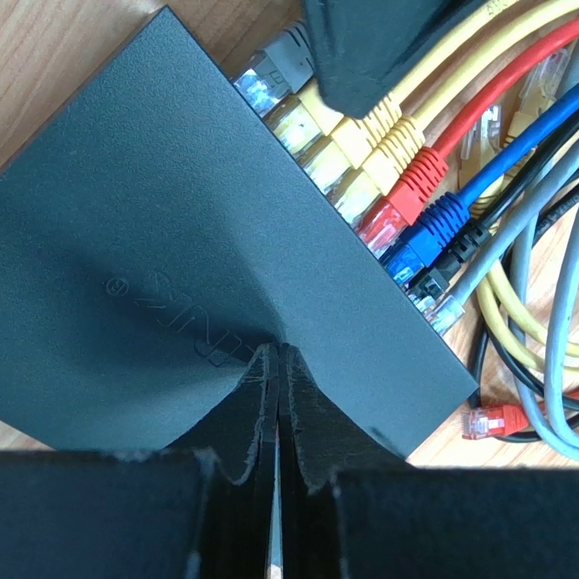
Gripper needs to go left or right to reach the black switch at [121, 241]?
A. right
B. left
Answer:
B
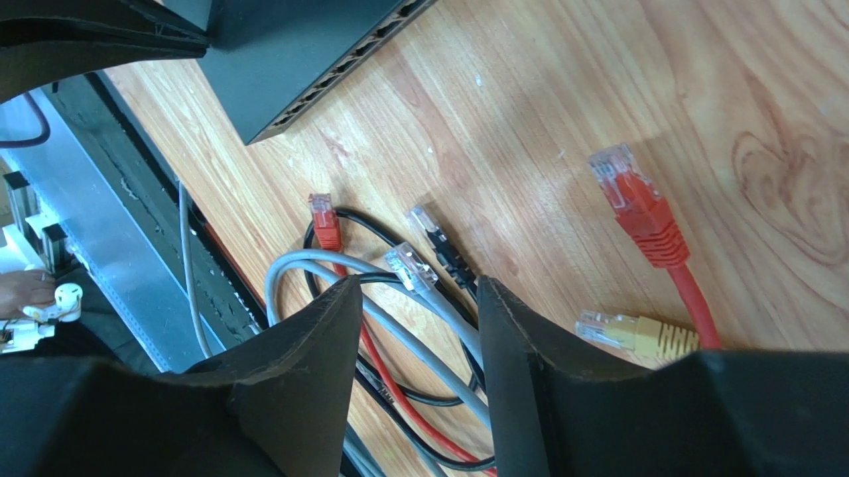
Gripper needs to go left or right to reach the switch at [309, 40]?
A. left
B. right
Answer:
A
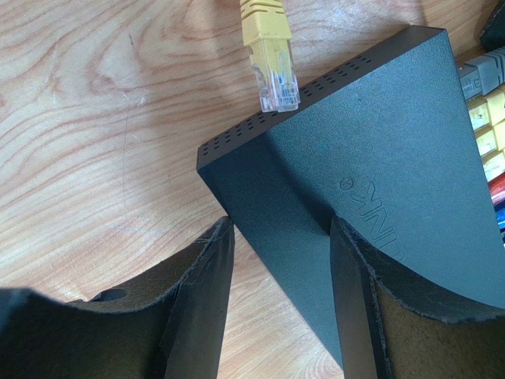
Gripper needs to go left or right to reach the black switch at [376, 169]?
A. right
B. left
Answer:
A
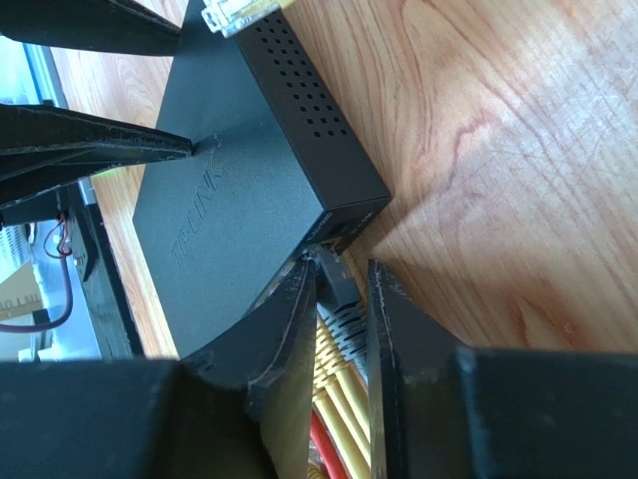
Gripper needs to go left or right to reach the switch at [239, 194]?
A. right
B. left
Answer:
B
